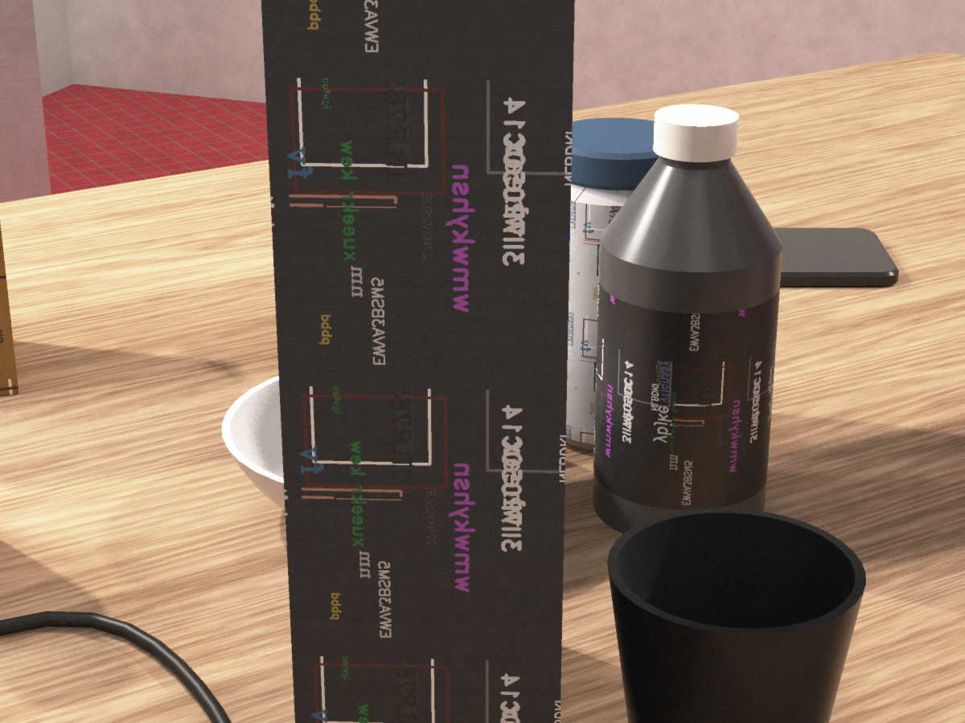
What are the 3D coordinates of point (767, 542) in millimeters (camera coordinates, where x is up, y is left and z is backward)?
(-54, -85, -538)

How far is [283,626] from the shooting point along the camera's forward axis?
0.62 m

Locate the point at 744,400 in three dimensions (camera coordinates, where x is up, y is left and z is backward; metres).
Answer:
(-0.014, -0.095, -0.660)

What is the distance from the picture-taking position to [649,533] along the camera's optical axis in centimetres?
53.2

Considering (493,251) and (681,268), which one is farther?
(681,268)

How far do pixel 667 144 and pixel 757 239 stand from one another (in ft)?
0.15

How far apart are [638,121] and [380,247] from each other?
0.40 m

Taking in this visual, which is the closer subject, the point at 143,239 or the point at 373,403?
the point at 373,403

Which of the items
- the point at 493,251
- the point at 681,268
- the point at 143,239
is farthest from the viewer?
the point at 143,239

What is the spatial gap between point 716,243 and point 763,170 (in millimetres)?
501

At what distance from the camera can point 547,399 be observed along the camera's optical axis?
0.37 m

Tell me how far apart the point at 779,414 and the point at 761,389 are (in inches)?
4.90

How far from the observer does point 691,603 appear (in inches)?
21.46

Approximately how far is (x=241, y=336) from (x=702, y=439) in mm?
289

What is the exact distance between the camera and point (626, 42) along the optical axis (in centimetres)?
444.0

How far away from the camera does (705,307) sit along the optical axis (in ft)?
2.10

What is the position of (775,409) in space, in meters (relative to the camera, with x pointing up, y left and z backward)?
(-0.021, -0.128, -0.792)

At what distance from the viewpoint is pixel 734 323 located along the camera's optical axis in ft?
2.12

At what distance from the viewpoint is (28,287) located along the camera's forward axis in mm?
931

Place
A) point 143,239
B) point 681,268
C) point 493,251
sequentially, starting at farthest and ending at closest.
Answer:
point 143,239 → point 681,268 → point 493,251

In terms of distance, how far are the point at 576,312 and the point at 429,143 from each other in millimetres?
383

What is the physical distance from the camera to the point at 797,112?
125.3 cm

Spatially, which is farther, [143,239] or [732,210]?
[143,239]
